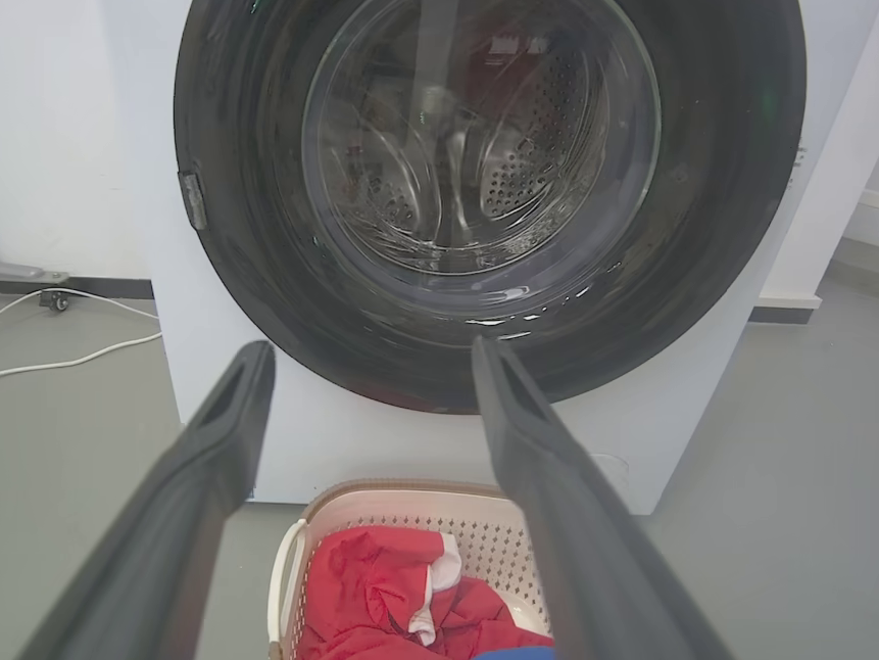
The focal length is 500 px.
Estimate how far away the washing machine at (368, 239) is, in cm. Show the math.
Physical size ≈ 59.6 cm
Endpoints: (143, 239), (781, 239)
Apparent size = 781 - 143 = 638 px
Depth = focal length · physical size / apparent size = 500 · 59.6 / 638 = 46.7 cm
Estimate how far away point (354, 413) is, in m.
0.571
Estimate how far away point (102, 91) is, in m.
0.916
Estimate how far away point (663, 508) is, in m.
0.713
